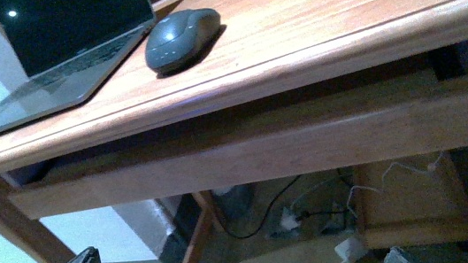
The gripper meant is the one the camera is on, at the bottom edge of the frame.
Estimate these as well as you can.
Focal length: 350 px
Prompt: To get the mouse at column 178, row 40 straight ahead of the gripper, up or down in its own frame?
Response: In the gripper frame, pointing straight at the mouse at column 178, row 40 requires the gripper to move up.

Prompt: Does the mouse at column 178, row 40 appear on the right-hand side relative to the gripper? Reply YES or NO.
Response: NO

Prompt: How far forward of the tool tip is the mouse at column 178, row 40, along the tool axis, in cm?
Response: Along where the gripper points, the separation between its tips and the mouse at column 178, row 40 is 25.3 cm.

